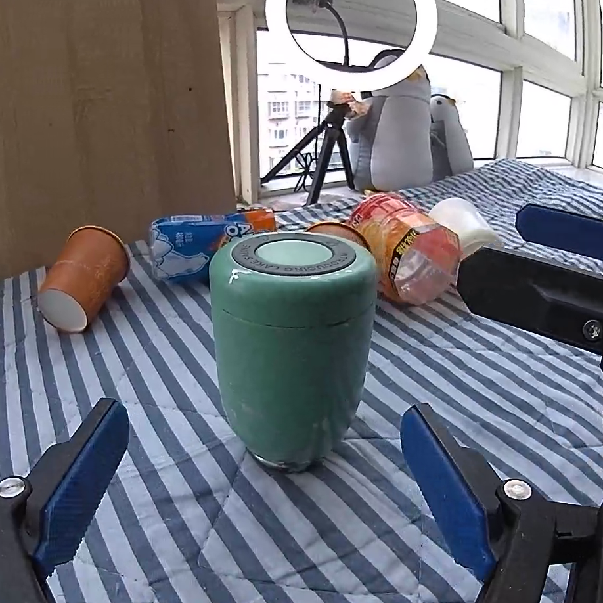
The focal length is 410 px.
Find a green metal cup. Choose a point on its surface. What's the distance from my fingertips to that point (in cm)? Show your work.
Where the fingertips would meet: pixel (264, 397), depth ≈ 13.1 cm
Green metal cup: pixel (294, 298), depth ≈ 15.2 cm
Ahead = object depth − fingertip depth = 15.2 − 13.1 = 2.1 cm
Right of the fingertips ≈ 1.1 cm
Down from the fingertips ≈ -3.2 cm
Straight-line distance = √(ahead² + right² + down²) = √(2.1² + 1.1² + (-3.2)²) = 4.0 cm
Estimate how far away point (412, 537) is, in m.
0.17
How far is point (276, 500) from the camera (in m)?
0.19
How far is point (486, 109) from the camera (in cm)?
98.8
